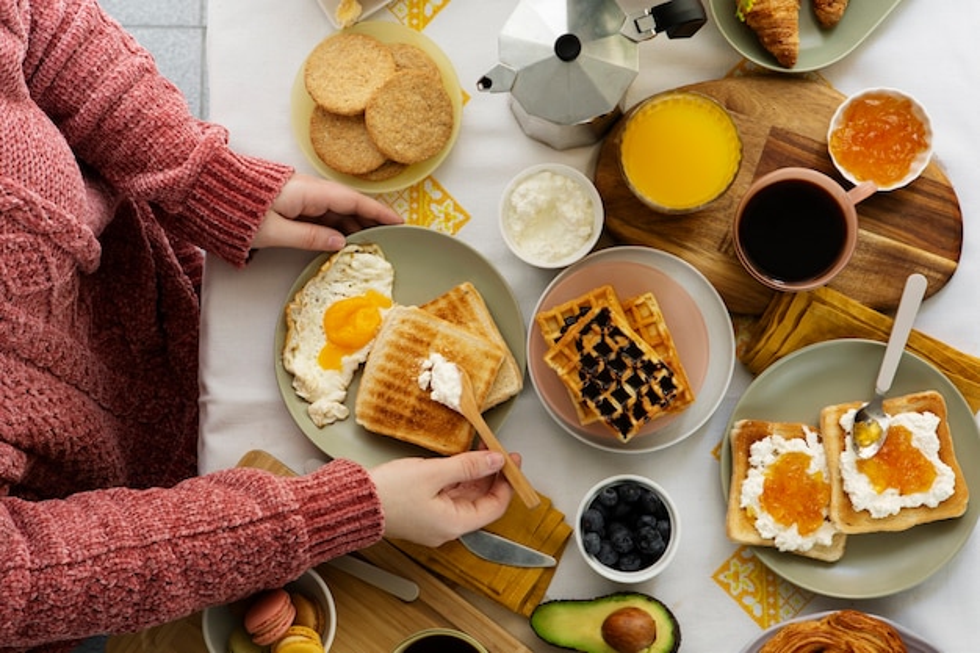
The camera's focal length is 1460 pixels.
The longest side of the fried egg seen at x=335, y=328 is approximately 5.8 inches.
The estimated width of the waffle seen at x=612, y=371 is 2.6 inches.
In reality, the gray ceramic plate seen at x=412, y=285 is 8.0 inches wide.
The segment joining the glass of orange juice seen at x=680, y=151 and the gray ceramic plate seen at x=412, y=285 has a length of 9.6 inches.
Measured point to point, the fried egg seen at x=335, y=328 and the waffle seen at x=612, y=371 are 8.9 inches apart.
The estimate for the length of the spoon seen at x=886, y=373 is 6.0 inches.
Measured across, the glass of orange juice seen at x=680, y=151 comes to 3.8 inches.
The range from the camera to the glass of orange juice seen at x=680, y=151 is 46.1 inches.
